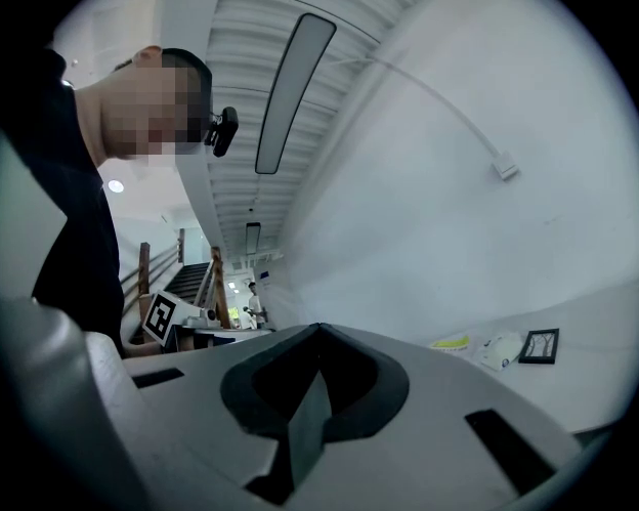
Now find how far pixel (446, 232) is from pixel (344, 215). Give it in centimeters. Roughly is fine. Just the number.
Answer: 80
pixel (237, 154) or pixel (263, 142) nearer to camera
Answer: pixel (263, 142)
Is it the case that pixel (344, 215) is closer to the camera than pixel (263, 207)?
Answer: Yes
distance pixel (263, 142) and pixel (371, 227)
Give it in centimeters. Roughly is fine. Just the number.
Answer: 98
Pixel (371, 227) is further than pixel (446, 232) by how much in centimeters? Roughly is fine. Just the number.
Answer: 43
